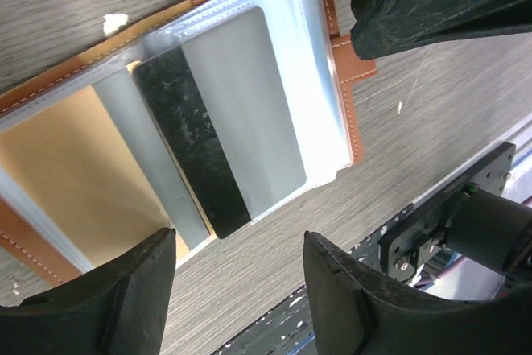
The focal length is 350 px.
how far left or right do the fingers have to go to be in line with the card holder seen at column 8, row 173
[mm] A rough figure will do. Return JSON. Positive means right. Answer: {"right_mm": -70}
Quick one: depth of the card holder seen at column 8, row 173 (mm)? A rough figure will do. Return JSON. Answer: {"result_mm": 106}
